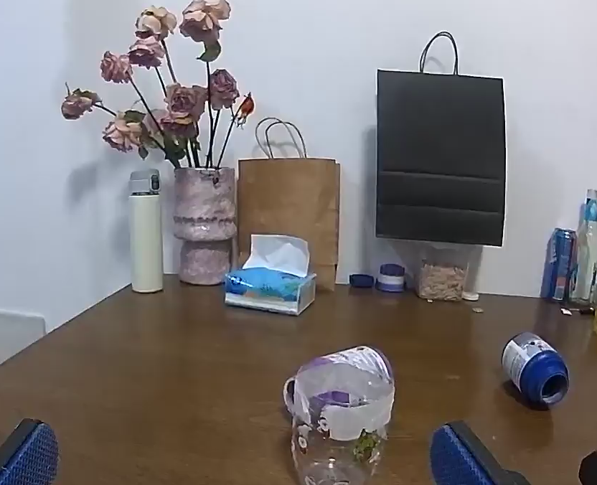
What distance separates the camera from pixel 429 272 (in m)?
0.85

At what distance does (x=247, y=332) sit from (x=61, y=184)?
0.68 metres

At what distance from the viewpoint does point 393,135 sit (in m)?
0.80

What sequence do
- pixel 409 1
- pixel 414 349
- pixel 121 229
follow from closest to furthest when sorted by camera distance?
1. pixel 414 349
2. pixel 409 1
3. pixel 121 229

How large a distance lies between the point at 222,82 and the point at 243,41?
223mm

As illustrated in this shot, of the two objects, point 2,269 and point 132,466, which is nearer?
point 132,466

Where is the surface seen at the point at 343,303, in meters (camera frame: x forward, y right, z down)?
(0.811, 0.084, 0.110)

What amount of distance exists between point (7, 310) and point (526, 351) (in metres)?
1.24

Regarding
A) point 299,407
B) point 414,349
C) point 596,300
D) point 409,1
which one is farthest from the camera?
point 409,1

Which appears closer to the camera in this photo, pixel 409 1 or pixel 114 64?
pixel 114 64

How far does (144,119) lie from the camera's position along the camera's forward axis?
80.3cm

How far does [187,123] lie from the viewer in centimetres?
75.1

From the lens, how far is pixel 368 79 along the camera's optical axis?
89.3 cm

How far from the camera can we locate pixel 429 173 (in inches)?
31.38

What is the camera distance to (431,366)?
1.766 ft

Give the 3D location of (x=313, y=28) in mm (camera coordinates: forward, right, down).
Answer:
(884, 43, -466)

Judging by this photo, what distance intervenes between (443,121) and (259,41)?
0.42 m

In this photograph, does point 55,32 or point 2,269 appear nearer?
point 55,32

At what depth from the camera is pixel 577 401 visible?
43.7 cm

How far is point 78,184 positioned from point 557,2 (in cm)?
125.7

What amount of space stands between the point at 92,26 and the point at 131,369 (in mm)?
872

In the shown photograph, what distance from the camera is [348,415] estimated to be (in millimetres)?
264

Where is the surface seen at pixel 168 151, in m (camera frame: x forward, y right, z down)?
(0.830, -0.249, -0.184)
